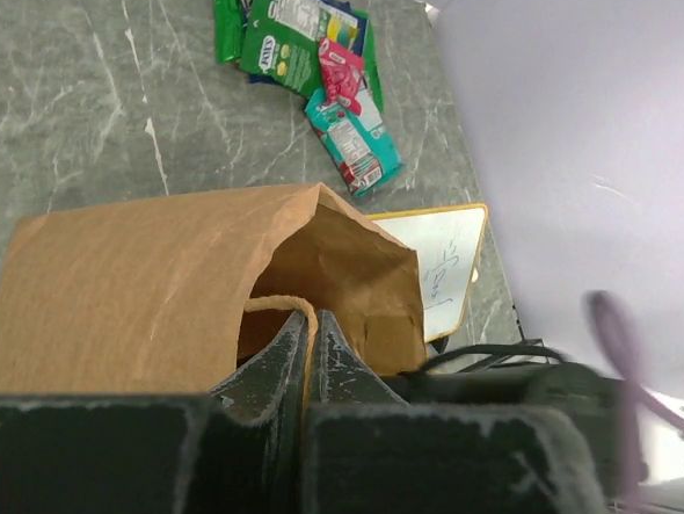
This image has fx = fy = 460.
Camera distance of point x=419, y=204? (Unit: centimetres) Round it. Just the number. 78
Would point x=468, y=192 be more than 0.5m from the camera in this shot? yes
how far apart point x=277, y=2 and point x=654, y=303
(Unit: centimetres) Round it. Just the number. 73
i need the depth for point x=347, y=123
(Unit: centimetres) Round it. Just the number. 67
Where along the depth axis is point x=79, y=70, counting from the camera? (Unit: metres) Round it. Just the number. 0.50
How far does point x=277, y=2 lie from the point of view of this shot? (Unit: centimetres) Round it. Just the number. 60
